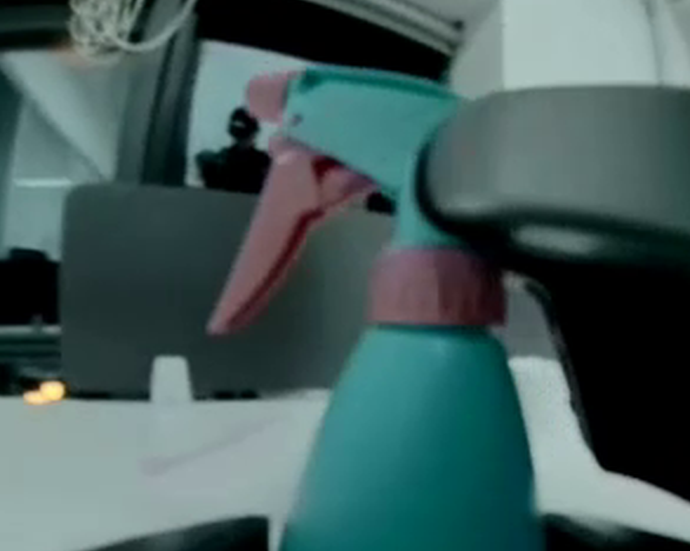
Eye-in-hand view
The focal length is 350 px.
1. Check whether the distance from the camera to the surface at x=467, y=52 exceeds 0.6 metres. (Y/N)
Y
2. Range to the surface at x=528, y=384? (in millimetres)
roughly 299 millimetres
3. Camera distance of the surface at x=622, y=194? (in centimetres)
roughly 4.0 centimetres
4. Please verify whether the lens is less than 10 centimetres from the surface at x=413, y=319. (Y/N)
Y
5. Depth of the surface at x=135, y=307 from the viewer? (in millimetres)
roughly 387 millimetres
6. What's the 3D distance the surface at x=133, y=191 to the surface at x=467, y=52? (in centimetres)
roughly 96.8 centimetres
